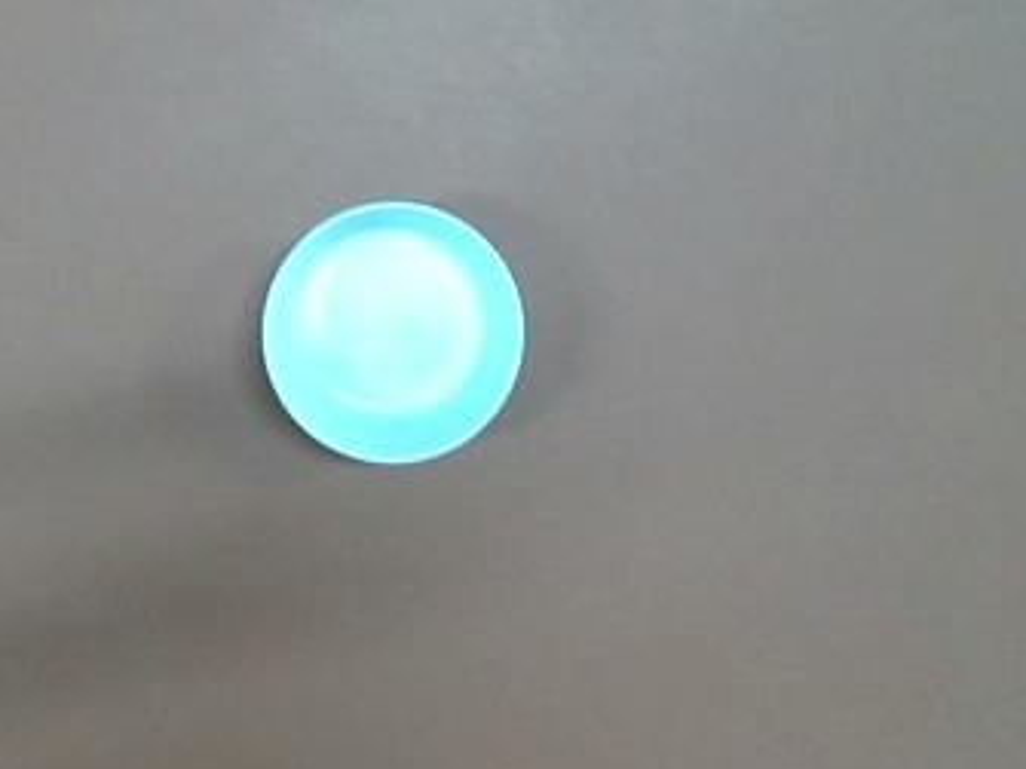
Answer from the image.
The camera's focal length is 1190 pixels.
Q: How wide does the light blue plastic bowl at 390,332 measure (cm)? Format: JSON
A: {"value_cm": 12.1}
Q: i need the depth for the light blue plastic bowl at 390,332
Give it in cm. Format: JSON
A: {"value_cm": 58.0}
